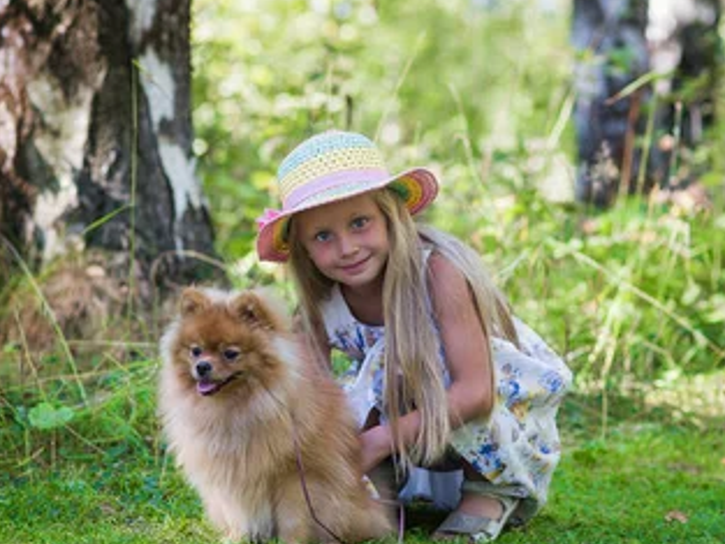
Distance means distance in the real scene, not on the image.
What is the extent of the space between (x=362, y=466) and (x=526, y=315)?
2.53m

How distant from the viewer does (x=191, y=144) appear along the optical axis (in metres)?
5.93

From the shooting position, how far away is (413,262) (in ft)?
12.9

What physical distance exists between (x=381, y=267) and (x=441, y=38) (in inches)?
774

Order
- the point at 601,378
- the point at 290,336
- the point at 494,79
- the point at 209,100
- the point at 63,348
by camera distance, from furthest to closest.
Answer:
the point at 494,79, the point at 209,100, the point at 601,378, the point at 63,348, the point at 290,336

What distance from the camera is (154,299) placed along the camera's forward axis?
561cm

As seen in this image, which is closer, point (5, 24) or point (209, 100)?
point (5, 24)

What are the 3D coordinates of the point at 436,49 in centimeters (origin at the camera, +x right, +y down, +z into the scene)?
(124, -370, 2270)

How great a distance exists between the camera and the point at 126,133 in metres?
5.70

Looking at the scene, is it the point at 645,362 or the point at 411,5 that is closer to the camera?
the point at 645,362

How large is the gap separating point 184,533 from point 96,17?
2448 mm

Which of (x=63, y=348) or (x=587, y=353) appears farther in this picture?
(x=587, y=353)

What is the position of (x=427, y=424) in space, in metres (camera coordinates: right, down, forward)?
(0.18, 0.43, 3.85)

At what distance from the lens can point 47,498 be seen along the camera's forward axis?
4.23 metres

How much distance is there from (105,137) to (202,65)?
276cm

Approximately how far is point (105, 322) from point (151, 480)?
3.46ft

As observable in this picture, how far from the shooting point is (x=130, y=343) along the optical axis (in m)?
5.19

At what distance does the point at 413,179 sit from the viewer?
13.4 ft

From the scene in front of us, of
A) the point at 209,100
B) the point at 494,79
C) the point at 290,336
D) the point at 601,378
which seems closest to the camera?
the point at 290,336

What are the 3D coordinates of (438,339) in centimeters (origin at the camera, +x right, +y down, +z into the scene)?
(22, 20, 398)

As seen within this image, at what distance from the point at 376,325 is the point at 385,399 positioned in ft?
1.10

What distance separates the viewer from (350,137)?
4031 mm

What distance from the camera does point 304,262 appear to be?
4.20 meters
